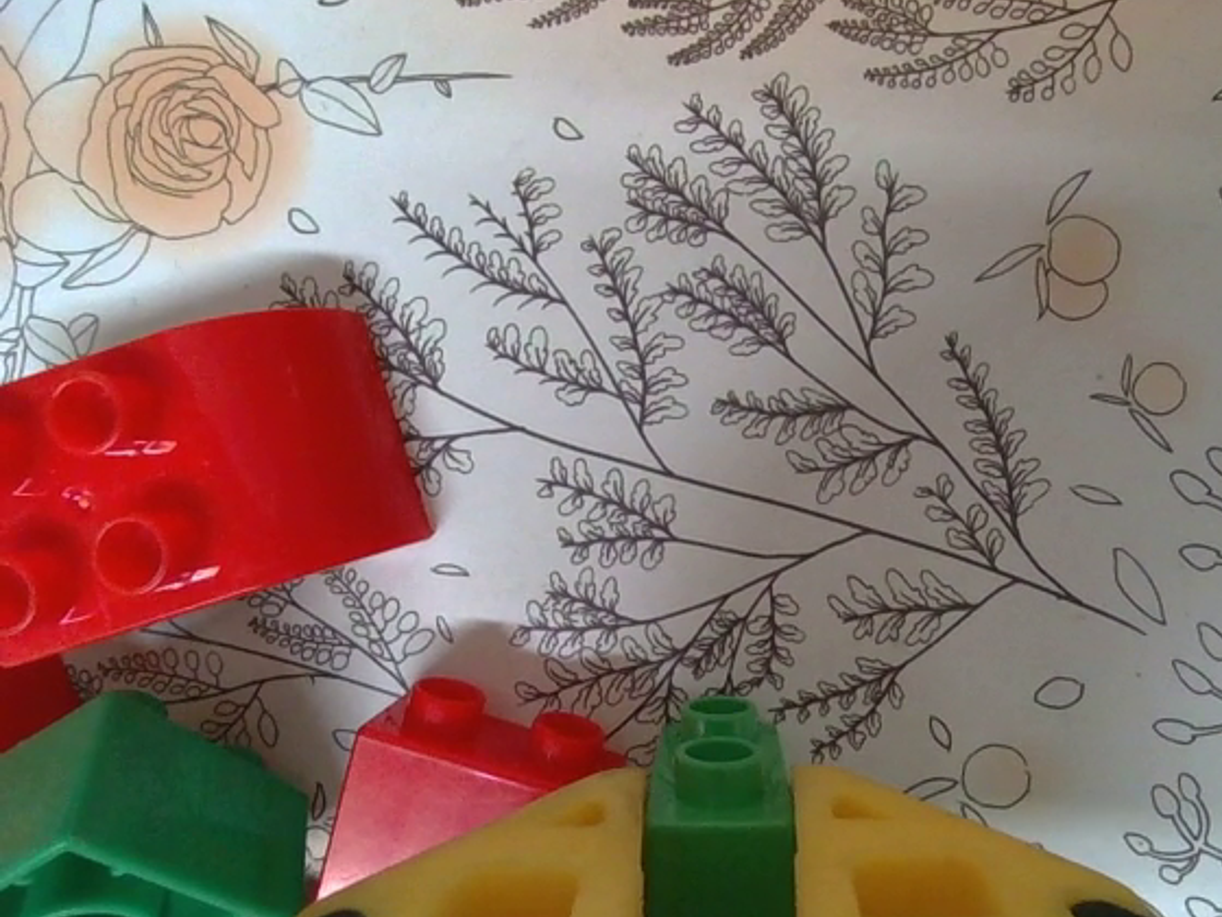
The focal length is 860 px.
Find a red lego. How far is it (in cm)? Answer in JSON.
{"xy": [206, 463], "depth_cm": 9.7}
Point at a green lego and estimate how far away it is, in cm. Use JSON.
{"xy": [153, 841], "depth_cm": 8.8}
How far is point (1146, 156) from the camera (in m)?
0.108
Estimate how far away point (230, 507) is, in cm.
9.7
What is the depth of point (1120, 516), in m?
0.110
